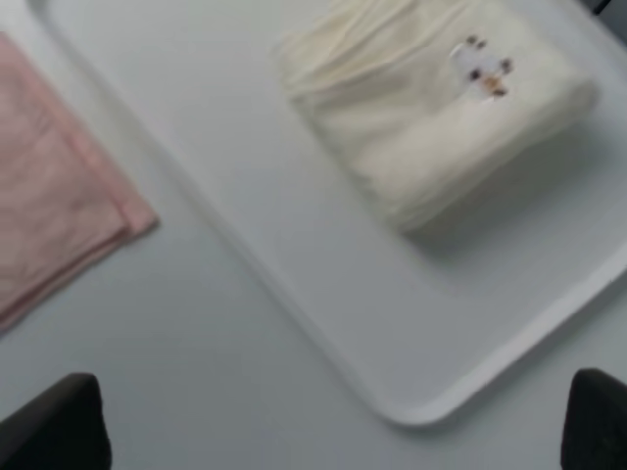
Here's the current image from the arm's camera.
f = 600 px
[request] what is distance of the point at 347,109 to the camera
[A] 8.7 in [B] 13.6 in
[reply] B
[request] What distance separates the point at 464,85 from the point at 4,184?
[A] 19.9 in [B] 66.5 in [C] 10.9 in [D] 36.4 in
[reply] C
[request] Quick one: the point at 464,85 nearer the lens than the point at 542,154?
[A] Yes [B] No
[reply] A
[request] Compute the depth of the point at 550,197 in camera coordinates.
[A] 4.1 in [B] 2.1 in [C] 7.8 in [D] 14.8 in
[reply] D
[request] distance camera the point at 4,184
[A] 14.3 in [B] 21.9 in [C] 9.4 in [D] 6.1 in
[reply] A
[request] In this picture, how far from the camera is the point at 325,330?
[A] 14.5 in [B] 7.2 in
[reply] A
